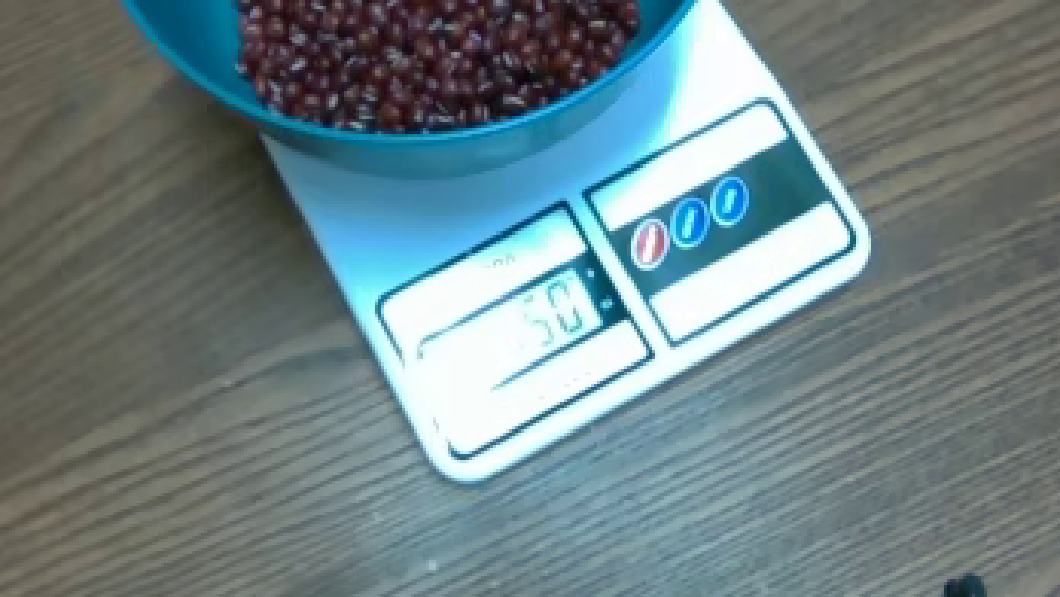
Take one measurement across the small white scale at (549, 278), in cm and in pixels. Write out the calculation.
Real size ≈ 15.2 cm
Edge pixels: (360, 320), (785, 95)
Size in pixels = √((785 − 360)² + (320 − 95)²) = 481 px
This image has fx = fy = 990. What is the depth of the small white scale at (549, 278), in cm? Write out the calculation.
Distance = focal length × real size ÷ size in pixels = 990 × 15.2 ÷ 481 = 31.3 cm
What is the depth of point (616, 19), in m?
0.294
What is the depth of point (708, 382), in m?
0.310
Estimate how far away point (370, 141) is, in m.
0.233
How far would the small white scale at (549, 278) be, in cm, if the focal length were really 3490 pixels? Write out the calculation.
Distance = focal length × real size ÷ size in pixels = 3490 × 15.2 ÷ 481 = 110.3 cm
